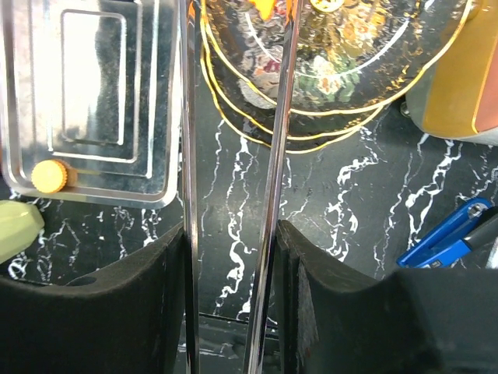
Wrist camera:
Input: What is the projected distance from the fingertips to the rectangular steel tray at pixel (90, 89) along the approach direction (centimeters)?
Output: Approximately 30.5cm.
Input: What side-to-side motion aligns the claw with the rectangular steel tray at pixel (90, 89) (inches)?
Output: About 8.3in to the left, I think.
